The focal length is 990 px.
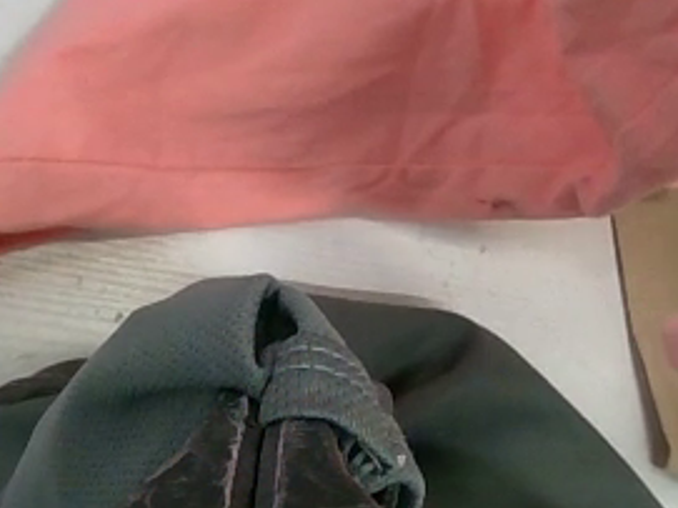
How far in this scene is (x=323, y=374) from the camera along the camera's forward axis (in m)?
0.14

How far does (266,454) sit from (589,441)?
25.2cm

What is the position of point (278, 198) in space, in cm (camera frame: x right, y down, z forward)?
(-2.0, -1.8, 32.8)

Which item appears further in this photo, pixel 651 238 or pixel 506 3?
pixel 651 238

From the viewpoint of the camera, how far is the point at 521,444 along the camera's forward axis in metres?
0.33

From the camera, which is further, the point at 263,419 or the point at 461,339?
the point at 461,339

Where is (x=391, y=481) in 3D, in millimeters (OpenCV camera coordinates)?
(7, 32, 139)

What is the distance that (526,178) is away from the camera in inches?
13.00

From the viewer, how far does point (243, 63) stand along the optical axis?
321mm

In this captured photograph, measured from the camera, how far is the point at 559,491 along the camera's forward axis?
1.080ft

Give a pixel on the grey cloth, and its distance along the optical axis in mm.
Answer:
[153, 414], 146 mm

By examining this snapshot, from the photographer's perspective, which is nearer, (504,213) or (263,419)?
(263,419)

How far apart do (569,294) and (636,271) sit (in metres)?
0.03

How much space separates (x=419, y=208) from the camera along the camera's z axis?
0.34 meters

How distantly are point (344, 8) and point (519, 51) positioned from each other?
60 millimetres

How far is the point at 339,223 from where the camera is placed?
0.34m

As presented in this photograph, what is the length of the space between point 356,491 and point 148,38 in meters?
0.24

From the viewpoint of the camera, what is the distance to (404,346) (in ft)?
1.05
